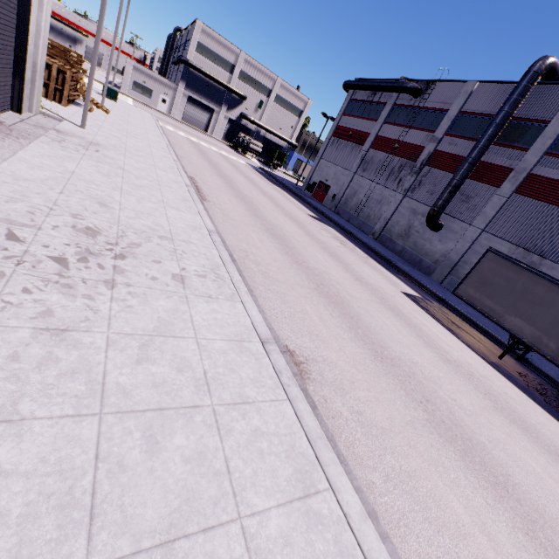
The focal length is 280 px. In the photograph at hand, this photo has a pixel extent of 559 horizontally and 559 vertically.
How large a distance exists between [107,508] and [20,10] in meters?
15.0

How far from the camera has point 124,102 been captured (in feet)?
106

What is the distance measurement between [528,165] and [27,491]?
27059mm

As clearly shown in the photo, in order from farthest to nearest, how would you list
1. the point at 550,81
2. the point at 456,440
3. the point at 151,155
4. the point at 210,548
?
the point at 550,81 → the point at 151,155 → the point at 456,440 → the point at 210,548

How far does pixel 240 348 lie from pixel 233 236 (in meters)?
6.44

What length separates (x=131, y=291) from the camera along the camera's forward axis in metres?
4.84

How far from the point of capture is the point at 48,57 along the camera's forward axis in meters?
15.5

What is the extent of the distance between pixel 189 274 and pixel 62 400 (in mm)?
3562

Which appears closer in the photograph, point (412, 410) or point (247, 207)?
point (412, 410)

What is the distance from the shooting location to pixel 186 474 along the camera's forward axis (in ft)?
9.29

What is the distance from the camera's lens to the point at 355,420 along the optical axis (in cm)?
501

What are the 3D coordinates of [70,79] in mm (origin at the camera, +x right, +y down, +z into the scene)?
(-11203, -10735, 14969)

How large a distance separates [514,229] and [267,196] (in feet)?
58.1

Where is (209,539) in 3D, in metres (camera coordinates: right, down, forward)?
(-0.62, 2.31, 2.48)

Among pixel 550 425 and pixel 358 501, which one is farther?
pixel 550 425

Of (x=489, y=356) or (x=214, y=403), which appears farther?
(x=489, y=356)

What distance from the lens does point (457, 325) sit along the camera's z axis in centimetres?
1453

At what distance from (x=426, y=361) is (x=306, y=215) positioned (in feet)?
55.2

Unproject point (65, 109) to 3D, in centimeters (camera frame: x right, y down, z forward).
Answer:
(-1138, -905, 1489)

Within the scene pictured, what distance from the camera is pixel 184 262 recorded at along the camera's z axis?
21.5ft

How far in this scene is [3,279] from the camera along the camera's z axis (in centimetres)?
384

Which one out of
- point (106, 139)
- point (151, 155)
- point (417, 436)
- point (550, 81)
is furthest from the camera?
point (550, 81)

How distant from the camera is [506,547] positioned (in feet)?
13.7
